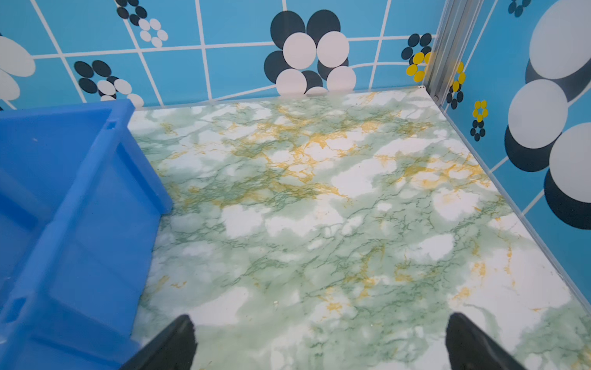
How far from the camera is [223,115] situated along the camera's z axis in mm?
416

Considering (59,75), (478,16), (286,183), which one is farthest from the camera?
(59,75)

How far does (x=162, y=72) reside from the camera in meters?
0.443

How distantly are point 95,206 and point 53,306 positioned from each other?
0.234ft

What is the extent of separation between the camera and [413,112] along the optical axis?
15.84 inches

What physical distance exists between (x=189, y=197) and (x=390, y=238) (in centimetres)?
23.0

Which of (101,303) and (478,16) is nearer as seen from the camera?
(101,303)

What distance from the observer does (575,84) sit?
0.811ft

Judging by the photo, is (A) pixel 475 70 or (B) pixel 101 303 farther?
(A) pixel 475 70

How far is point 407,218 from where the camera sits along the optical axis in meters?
0.281

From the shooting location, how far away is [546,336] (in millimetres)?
202

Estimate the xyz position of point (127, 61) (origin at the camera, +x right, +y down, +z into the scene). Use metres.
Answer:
(-0.262, -0.183, 0.428)

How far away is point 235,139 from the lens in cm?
37.7

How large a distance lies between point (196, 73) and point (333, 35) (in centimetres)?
23.3

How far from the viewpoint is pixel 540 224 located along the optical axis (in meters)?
0.300

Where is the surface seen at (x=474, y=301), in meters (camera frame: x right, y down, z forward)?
(0.160, 0.097, 0.222)

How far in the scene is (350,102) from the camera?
42.5cm

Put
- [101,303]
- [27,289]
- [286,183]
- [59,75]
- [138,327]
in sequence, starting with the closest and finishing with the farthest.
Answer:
[27,289] → [101,303] → [138,327] → [286,183] → [59,75]

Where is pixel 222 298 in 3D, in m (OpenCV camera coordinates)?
(-0.063, 0.094, 0.239)

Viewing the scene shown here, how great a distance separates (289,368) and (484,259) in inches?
8.10

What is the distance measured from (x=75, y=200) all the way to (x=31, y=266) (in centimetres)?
4.1

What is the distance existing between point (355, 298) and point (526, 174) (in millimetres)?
279

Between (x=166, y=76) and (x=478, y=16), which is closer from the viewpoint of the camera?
(x=478, y=16)
